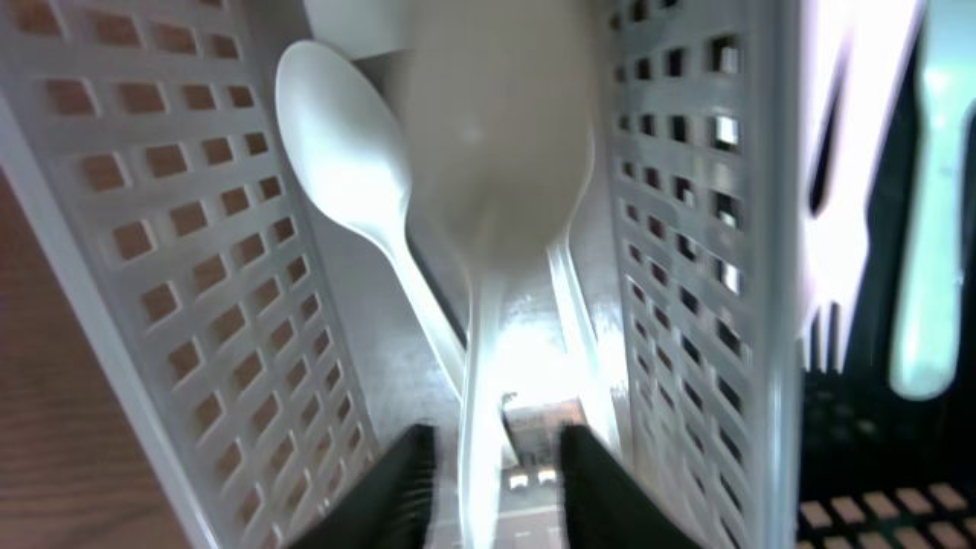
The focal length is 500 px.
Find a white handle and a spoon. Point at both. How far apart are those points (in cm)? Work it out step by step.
White handle: at (926, 321), depth ≈ 17.3 cm
Spoon: at (340, 130), depth ≈ 16.0 cm
Difference across the image ≈ 21.1 cm
Depth difference = 17.3 - 16.0 = 1.3 cm
Straight-line distance = sqrt(difference across the image^2 + depth difference^2) = sqrt(21.1^2 + 1.3^2) = 21.1 cm
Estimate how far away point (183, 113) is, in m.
0.116
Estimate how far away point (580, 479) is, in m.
0.072
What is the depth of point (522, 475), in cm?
20.7
